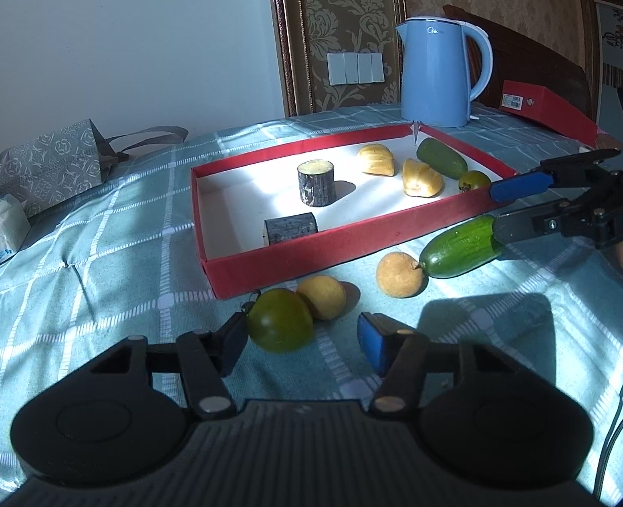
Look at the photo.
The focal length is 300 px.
3D distance between the spot at pixel column 77, row 332 and the spot at pixel column 224, row 213 (centimeters)	17.4
closer to camera (the spot at pixel column 281, row 90 vs the spot at pixel column 390, row 134)	spot at pixel column 390, row 134
depth to the spot at pixel column 224, row 213 (centimeters)	27.8
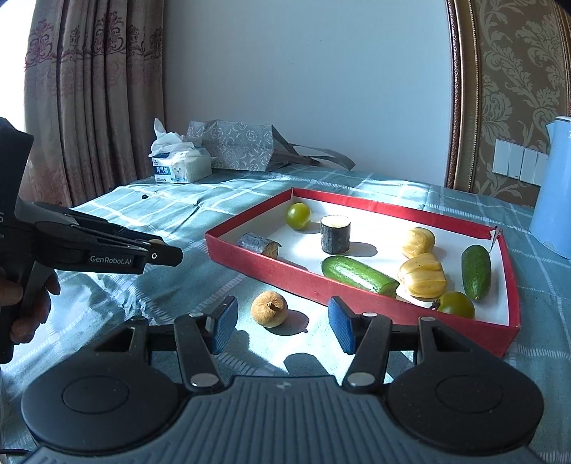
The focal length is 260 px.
3D distance between the spot at pixel column 211, row 19 and the spot at pixel column 171, row 221 (centimeters)	100.1
closer to camera (the spot at pixel column 96, row 366 vs the spot at pixel column 404, row 173)	spot at pixel column 96, row 366
depth to the spot at pixel column 386, row 236 (centimeters)	32.4
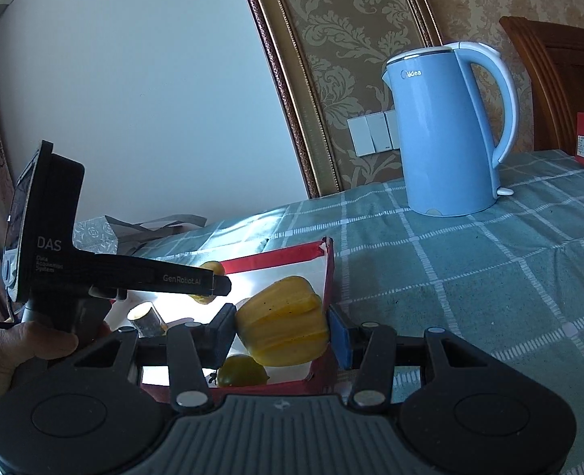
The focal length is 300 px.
3D distance between the spot at pixel column 466, row 292 and the spot at pixel column 431, row 104 (centimeters)	24.7
closer to camera (the spot at pixel column 403, row 262 vs the spot at pixel column 338, row 247)	spot at pixel column 403, row 262
depth to the spot at pixel column 60, row 241 (centimeters)	11.9
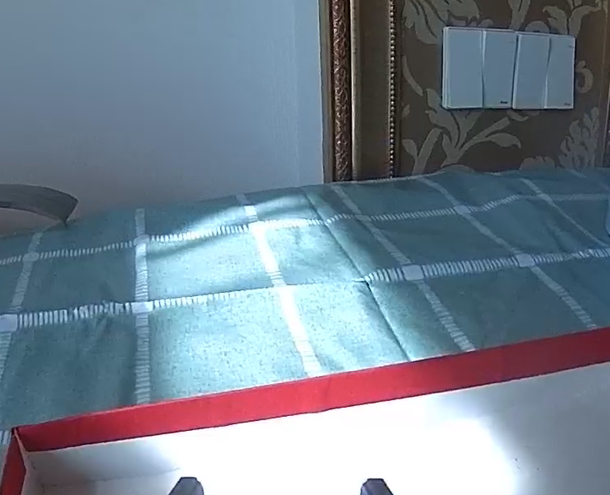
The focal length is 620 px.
3D distance between the spot at pixel column 97, row 486 and the spot at pixel column 370, row 279 (centimeters)	22.8
closer to camera (the spot at pixel column 313, row 56 vs the spot at pixel column 97, row 486)	spot at pixel column 97, row 486
depth to the spot at pixel column 71, row 40 (centimeters)	58.1
